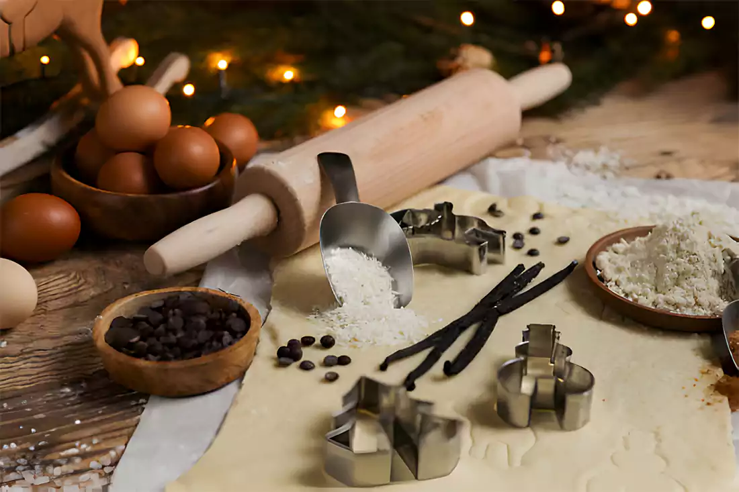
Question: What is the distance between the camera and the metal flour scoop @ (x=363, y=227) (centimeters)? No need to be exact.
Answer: 89

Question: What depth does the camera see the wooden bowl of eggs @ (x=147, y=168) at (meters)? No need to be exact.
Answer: 0.94

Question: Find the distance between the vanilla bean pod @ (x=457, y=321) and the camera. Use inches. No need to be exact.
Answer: 33

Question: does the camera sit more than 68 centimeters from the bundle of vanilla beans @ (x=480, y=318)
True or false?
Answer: True

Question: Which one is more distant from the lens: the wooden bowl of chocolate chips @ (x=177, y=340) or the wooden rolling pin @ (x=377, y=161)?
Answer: wooden rolling pin

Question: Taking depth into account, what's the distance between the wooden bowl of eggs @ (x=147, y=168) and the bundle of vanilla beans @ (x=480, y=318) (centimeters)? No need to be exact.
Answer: 28

